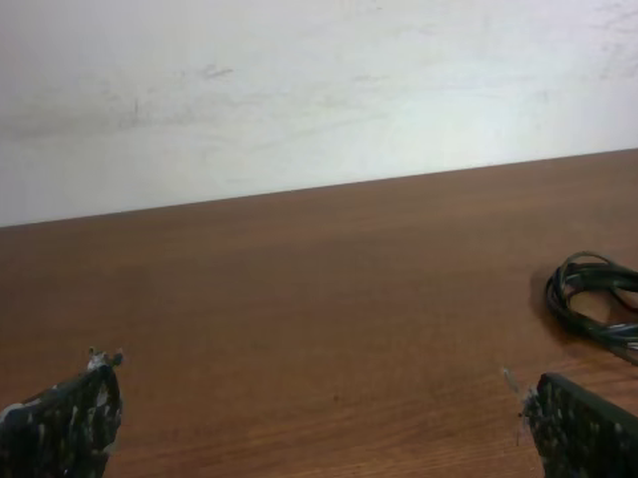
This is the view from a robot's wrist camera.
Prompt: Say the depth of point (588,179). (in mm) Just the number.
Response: 571

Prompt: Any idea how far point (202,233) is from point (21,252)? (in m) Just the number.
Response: 0.219

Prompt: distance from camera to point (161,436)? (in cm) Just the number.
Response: 28.9

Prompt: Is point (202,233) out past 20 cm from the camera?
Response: Yes.

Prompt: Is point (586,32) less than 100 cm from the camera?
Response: Yes.

